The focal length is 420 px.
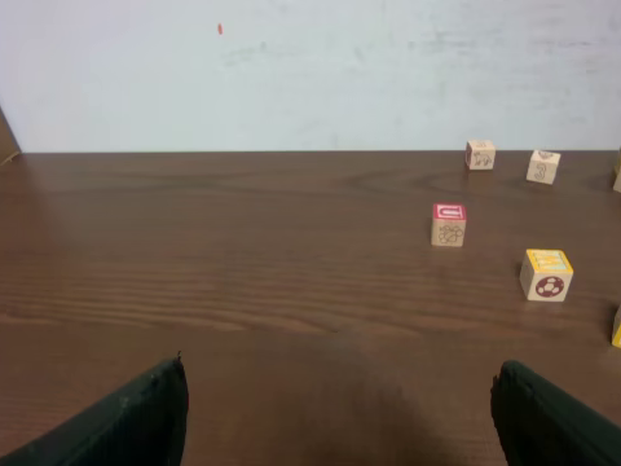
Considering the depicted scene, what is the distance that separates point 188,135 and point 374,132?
0.273 meters

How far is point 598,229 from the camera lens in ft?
1.314

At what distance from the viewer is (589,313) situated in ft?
1.024

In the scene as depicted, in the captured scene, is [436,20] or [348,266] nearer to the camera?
[348,266]

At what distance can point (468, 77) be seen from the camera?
1.728ft

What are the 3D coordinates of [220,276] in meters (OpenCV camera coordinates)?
(-0.081, 0.040, 0.392)

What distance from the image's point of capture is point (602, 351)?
282 mm

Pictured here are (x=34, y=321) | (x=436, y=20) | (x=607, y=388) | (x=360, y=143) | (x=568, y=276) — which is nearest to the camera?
(x=607, y=388)

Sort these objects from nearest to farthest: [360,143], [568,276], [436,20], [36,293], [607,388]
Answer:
[607,388], [568,276], [36,293], [436,20], [360,143]

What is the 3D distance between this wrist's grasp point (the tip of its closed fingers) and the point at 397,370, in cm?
20.9

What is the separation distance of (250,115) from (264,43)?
0.328ft

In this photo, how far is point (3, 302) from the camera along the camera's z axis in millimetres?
386

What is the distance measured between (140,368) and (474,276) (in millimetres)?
277

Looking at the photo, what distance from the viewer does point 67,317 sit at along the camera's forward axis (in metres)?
0.363

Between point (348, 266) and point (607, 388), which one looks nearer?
point (607, 388)

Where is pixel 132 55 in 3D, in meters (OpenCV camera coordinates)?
(-0.237, -0.238, 0.577)

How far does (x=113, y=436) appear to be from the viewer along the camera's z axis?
0.070 m

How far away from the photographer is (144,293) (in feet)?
1.251

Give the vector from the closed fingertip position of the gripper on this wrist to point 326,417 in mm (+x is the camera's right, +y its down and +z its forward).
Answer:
(4, 82, 168)

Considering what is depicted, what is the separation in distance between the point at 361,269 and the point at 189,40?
1.279ft

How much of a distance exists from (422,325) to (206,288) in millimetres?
189

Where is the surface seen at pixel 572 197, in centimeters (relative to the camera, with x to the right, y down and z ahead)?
(29.8, -4.1, 45.6)

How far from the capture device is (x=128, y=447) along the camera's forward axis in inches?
2.97

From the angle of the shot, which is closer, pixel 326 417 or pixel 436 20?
pixel 326 417

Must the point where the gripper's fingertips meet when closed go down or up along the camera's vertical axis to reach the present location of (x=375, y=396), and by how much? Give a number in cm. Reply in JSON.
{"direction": "down", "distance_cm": 7.3}

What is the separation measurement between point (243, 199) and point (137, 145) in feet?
0.815

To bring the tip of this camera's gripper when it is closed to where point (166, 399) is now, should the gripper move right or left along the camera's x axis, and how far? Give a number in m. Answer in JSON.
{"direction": "left", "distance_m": 0.036}
